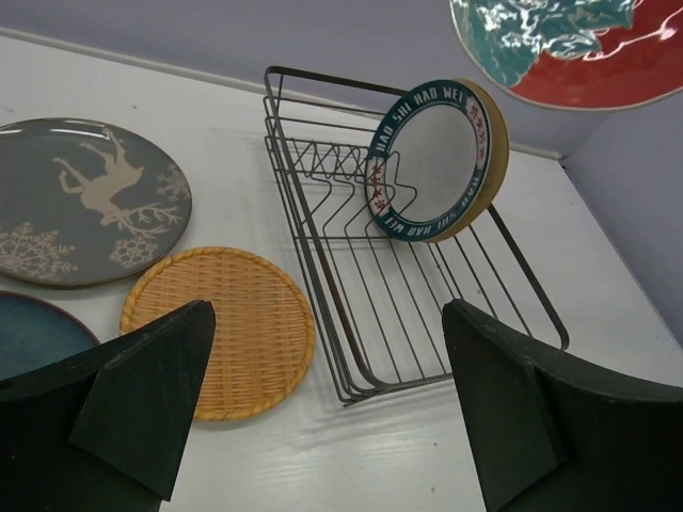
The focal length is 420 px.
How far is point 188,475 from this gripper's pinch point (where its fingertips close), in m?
0.261

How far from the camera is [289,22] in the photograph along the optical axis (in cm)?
59.9

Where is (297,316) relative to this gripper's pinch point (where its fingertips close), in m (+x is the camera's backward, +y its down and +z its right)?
(-0.278, 0.039, -0.043)

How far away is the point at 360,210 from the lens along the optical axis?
22.57 inches

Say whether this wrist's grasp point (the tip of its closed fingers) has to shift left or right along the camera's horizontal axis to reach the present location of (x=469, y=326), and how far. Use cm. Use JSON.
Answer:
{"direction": "right", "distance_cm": 4.2}

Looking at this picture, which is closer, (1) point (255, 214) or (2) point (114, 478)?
(2) point (114, 478)

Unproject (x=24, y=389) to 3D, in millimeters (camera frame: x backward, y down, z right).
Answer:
(-72, 22, -56)

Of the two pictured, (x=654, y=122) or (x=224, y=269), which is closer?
(x=224, y=269)

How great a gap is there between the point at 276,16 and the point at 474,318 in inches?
23.97

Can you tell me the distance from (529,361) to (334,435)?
1.106ft

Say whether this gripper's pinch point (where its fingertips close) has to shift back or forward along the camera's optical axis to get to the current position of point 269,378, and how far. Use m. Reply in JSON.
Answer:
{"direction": "forward", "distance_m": 0.232}

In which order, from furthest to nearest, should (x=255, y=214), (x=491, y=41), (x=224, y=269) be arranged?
(x=255, y=214)
(x=224, y=269)
(x=491, y=41)

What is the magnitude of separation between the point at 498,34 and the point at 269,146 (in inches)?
13.72

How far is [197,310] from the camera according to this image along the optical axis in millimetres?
136

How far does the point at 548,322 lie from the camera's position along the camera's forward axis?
59.6cm

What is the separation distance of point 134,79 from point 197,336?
1.814 feet

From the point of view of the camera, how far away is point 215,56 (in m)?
0.621

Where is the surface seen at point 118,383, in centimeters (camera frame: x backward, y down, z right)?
(-8.9, 2.6, -4.9)

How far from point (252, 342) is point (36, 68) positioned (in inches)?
17.08

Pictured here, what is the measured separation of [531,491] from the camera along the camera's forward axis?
0.083 m

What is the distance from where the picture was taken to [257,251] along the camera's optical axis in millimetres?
473

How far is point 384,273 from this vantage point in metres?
0.527

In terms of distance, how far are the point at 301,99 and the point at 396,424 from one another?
0.518 metres

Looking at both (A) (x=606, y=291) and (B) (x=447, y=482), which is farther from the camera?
(A) (x=606, y=291)

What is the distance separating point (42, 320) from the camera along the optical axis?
0.326 metres

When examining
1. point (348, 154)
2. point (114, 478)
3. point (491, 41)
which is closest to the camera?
point (114, 478)

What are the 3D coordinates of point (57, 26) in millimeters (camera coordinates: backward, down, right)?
(-547, -312, -381)
